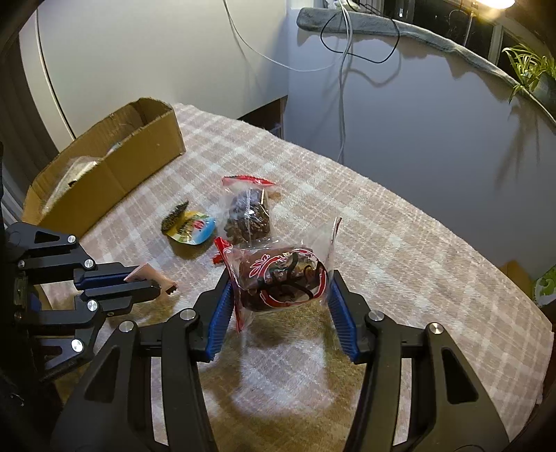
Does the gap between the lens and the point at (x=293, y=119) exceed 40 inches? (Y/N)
N
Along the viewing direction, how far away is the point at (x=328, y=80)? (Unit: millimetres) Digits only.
522
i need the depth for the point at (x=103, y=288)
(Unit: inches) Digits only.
3.6
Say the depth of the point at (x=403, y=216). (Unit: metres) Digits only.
0.184
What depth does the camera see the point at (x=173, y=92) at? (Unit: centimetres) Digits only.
36.5
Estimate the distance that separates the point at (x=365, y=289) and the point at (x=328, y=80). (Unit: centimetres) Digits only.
60.2
